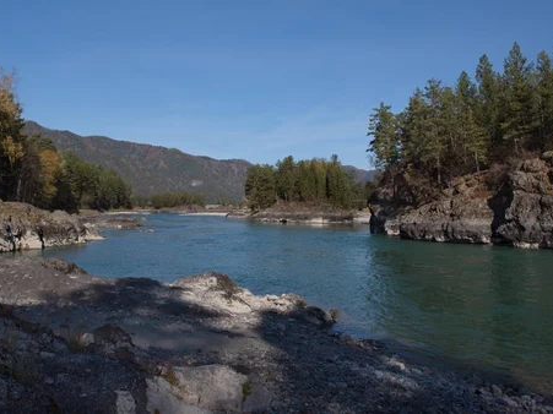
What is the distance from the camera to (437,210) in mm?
59201

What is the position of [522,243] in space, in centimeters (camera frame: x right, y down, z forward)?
(2501, 369, 4706)

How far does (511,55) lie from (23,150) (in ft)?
261

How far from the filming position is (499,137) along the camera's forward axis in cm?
6977

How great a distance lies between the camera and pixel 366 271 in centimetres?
3196

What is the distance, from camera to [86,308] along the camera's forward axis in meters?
13.8

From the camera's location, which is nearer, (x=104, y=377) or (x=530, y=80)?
(x=104, y=377)

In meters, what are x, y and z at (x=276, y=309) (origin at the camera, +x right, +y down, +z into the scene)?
(-0.03, 4.15, 17.93)

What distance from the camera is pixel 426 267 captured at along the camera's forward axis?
33.2 m

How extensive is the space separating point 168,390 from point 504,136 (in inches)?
2503

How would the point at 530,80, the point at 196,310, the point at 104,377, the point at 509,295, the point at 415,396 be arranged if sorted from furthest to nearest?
1. the point at 530,80
2. the point at 509,295
3. the point at 196,310
4. the point at 415,396
5. the point at 104,377

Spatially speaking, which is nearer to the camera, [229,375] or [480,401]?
[229,375]

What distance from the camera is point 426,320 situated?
1867 cm

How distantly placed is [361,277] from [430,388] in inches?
773

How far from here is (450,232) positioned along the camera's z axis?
54751mm

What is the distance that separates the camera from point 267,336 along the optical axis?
13.3m

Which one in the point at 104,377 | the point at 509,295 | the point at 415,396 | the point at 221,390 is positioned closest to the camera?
the point at 104,377

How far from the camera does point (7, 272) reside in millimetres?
15826

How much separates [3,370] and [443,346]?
13.9 m

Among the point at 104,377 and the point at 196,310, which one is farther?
the point at 196,310

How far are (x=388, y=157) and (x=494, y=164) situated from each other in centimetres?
2244

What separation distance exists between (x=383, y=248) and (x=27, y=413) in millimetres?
45797

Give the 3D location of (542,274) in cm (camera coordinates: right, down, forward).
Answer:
(1688, 434, 2951)
